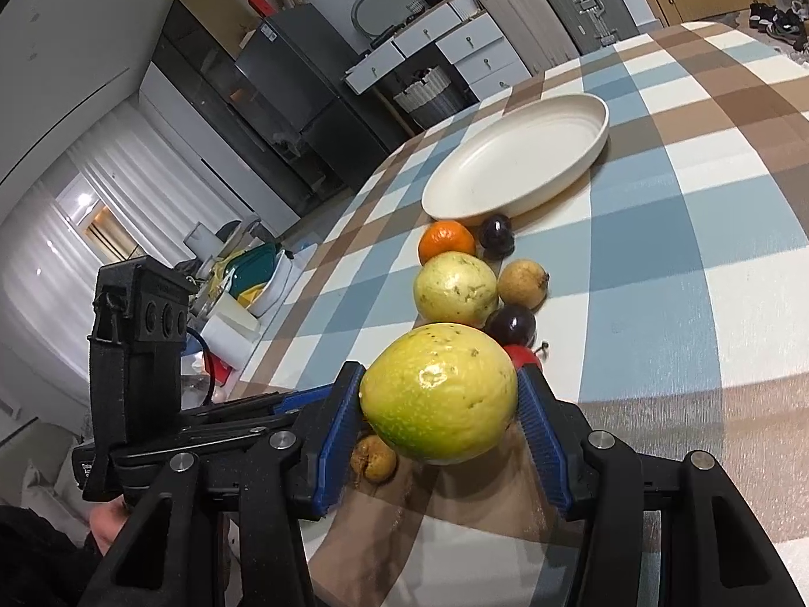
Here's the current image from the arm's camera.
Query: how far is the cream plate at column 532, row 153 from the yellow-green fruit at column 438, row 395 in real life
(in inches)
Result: 11.5 inches
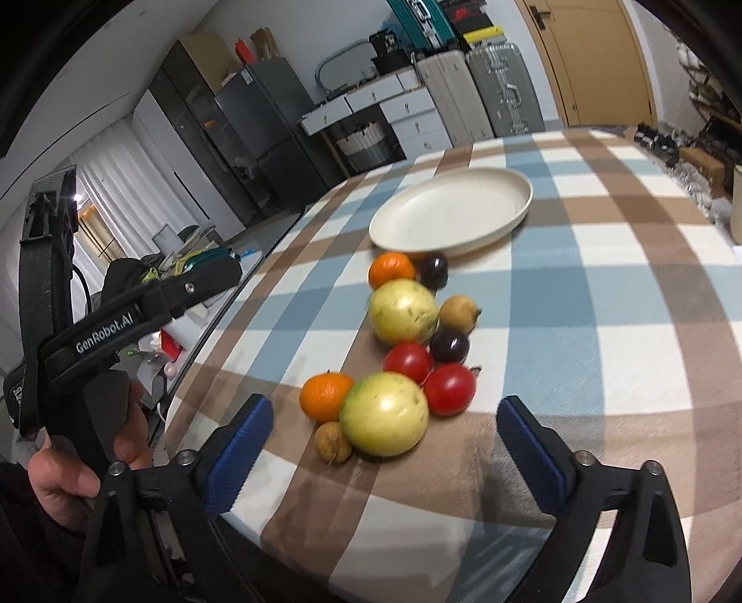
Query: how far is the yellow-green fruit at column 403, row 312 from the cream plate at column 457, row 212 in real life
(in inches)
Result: 7.7 inches
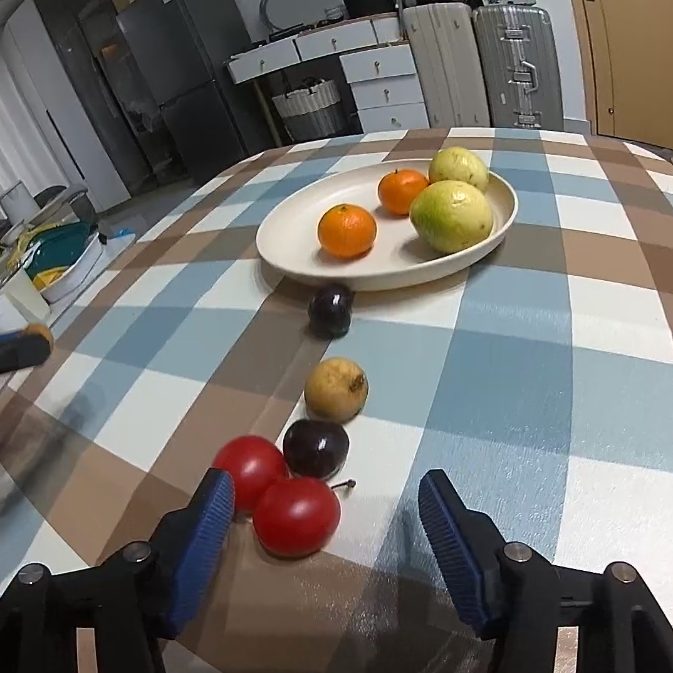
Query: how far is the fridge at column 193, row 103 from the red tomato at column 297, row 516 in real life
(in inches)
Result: 94.5 inches
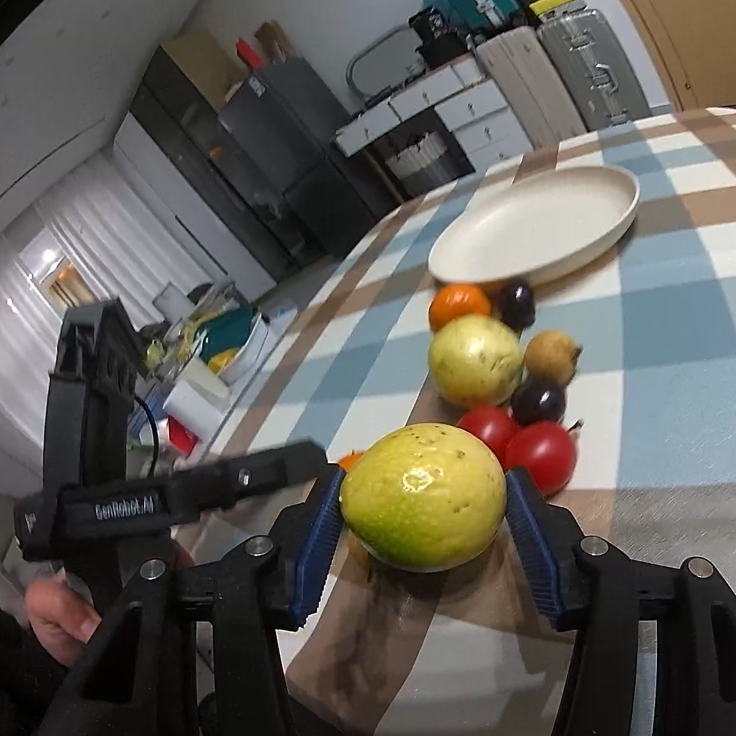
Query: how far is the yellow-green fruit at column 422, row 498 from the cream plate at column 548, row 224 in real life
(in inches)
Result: 11.5 inches
